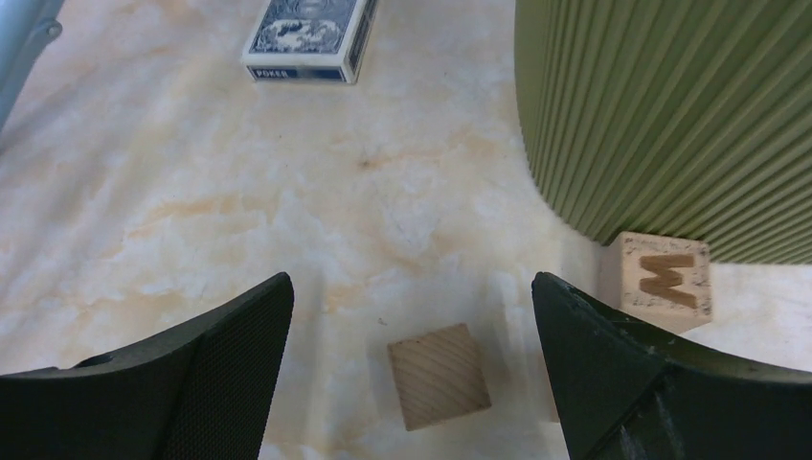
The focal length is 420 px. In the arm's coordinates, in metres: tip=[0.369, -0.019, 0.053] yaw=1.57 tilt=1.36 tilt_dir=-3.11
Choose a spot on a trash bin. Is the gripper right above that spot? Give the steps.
Trash bin: at (670, 105)
Going straight down, the gripper lands at: (423, 311)
Error right in the image: about 0.072 m
Error up in the image: about 0.022 m
Image right, in the arm's axes = (cos(yaw), sin(yaw)) = (cos(1.57), sin(1.57)) = (0.001, 1.000)
Image up, in the arm's axes = (-sin(yaw), cos(yaw)) = (-1.000, 0.001)
Move = error right * image right + error up * image up = 0.072 * (0.001, 1.000) + 0.022 * (-1.000, 0.001) = (-0.022, 0.072) m
Goal = tip + move = (0.369, -0.019) + (-0.022, 0.072) = (0.347, 0.053) m
Length of the move = sqrt((-0.022)^2 + 0.072^2) = 0.075 m
Lined up (within 0.02 m)? 0.075 >= 0.02, so no
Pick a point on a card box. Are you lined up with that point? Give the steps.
Card box: at (308, 34)
Going straight down, the gripper lands at: (423, 311)
Error right in the image: about -0.062 m
Error up in the image: about 0.156 m
Image right, in the arm's axes = (cos(yaw), sin(yaw)) = (cos(1.57), sin(1.57)) = (0.001, 1.000)
Image up, in the arm's axes = (-sin(yaw), cos(yaw)) = (-1.000, 0.001)
Move = error right * image right + error up * image up = -0.062 * (0.001, 1.000) + 0.156 * (-1.000, 0.001) = (-0.156, -0.062) m
Goal = tip + move = (0.369, -0.019) + (-0.156, -0.062) = (0.213, -0.081) m
Length of the move = sqrt((-0.156)^2 + (-0.062)^2) = 0.168 m
Lined up (within 0.02 m)? 0.168 >= 0.02, so no
